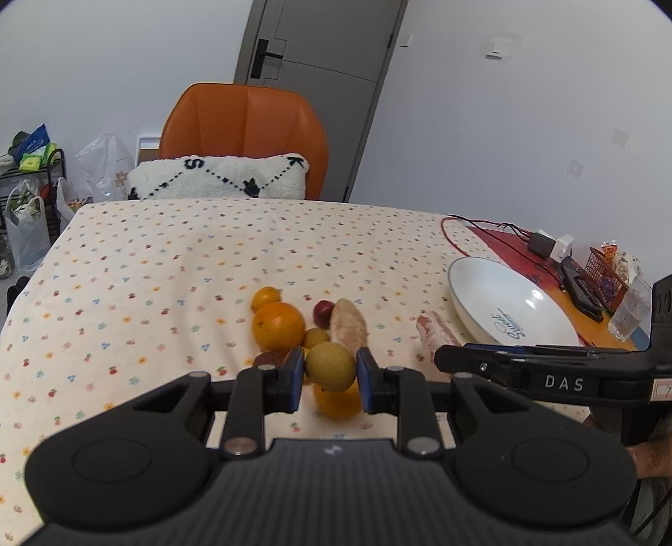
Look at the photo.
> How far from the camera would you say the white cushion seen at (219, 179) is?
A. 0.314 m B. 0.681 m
B
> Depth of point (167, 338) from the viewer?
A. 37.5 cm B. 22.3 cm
B
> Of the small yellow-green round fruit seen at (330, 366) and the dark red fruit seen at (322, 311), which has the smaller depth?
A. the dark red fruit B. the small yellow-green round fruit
B
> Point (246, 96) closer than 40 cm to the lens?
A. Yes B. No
B
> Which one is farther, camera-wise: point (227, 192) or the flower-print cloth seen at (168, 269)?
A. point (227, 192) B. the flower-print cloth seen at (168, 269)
A
